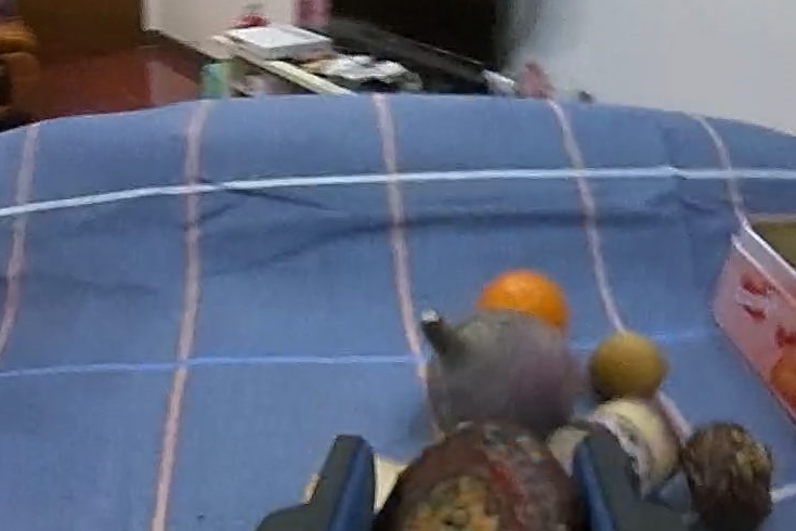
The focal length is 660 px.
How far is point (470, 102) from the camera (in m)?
0.328
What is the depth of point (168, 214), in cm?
27.3
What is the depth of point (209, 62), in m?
3.340
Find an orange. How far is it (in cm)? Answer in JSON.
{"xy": [530, 293], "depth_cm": 24.8}
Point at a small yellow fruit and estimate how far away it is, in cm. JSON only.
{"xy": [626, 366], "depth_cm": 23.6}
